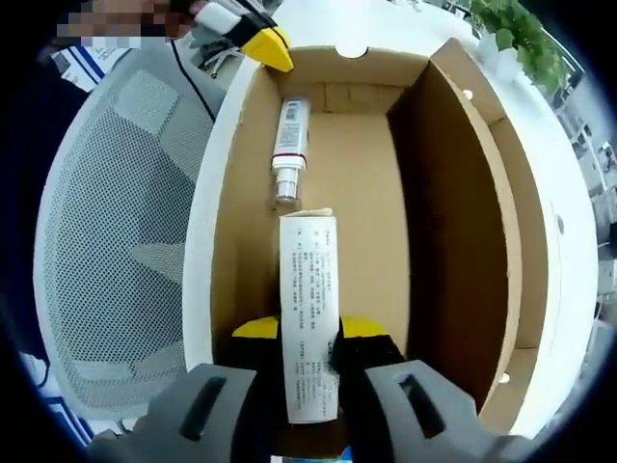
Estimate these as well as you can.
In camera coordinates, the spot at [438, 286] has a depth of 14.3cm.
The segment joining the spot at [438, 286] and the spot at [322, 188] has a length of 13.6cm.
The range from the camera to the spot at [338, 82] is 16.2cm.
The spot at [375, 258] and the spot at [393, 85] are 17.3cm apart.
